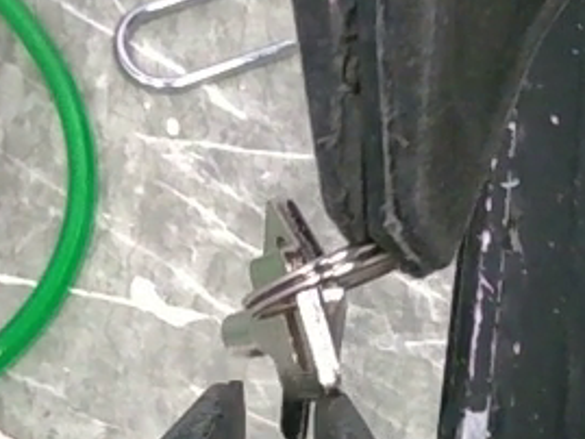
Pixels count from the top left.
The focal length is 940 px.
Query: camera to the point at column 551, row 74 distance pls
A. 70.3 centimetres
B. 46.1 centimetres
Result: B
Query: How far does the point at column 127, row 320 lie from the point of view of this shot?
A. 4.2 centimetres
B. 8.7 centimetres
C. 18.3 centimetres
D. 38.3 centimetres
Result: D
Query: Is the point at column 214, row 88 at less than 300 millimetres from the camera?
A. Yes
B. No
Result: B
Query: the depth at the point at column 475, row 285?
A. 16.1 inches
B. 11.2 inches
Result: A
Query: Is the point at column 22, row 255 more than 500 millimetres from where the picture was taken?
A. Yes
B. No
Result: B
